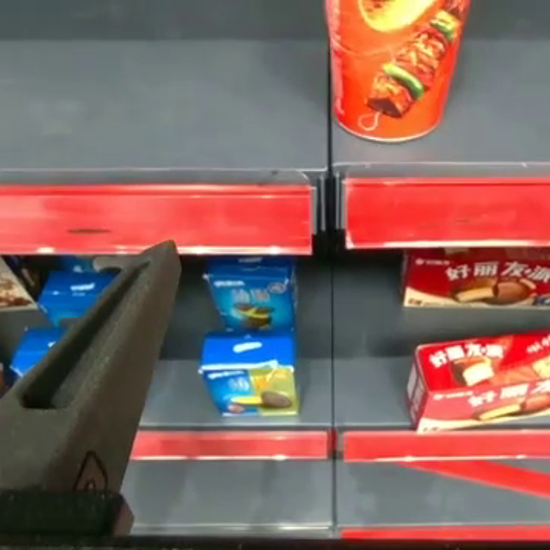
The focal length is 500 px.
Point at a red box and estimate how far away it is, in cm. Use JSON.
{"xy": [485, 381], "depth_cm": 53.6}
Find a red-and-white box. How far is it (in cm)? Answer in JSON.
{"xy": [457, 277], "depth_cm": 67.1}
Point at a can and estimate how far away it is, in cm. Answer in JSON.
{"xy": [396, 37], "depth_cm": 23.8}
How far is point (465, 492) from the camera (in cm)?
85.0
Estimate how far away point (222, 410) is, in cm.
61.4
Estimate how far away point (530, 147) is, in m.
0.285
